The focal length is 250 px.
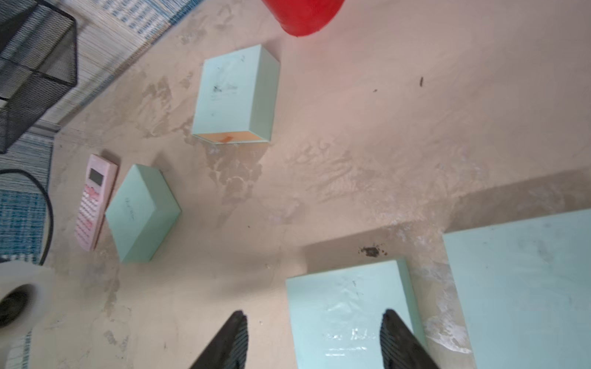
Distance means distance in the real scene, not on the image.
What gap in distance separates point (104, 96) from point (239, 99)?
0.446 m

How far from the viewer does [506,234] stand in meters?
0.139

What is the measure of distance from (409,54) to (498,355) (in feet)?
0.734

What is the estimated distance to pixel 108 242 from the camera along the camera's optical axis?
447mm

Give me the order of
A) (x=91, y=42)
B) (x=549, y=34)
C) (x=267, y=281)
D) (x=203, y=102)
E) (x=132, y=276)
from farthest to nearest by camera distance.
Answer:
(x=91, y=42), (x=132, y=276), (x=203, y=102), (x=267, y=281), (x=549, y=34)

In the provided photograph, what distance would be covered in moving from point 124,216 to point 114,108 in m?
0.270

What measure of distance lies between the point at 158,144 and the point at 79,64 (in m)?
0.316

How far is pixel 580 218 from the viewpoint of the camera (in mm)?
127

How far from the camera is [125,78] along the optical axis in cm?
51.7

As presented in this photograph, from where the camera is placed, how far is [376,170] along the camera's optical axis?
223 mm

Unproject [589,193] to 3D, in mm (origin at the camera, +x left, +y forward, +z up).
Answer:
(-188, 146, -5)

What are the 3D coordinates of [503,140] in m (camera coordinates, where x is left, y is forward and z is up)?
(-0.155, 0.176, 0.031)

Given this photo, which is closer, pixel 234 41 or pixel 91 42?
pixel 234 41

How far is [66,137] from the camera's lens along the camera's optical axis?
0.638 meters

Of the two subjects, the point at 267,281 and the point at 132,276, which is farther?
the point at 132,276

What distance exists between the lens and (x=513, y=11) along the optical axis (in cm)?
18.9

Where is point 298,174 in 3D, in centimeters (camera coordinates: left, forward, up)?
(-0.4, 26.7, 1.0)

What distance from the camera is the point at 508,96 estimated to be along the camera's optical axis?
180 millimetres

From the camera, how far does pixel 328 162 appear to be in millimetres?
251

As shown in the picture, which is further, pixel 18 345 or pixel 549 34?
pixel 18 345

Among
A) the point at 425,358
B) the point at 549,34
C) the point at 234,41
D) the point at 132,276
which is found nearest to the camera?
the point at 425,358

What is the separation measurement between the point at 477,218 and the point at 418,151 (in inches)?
2.58

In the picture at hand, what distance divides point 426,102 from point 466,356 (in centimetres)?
18.4
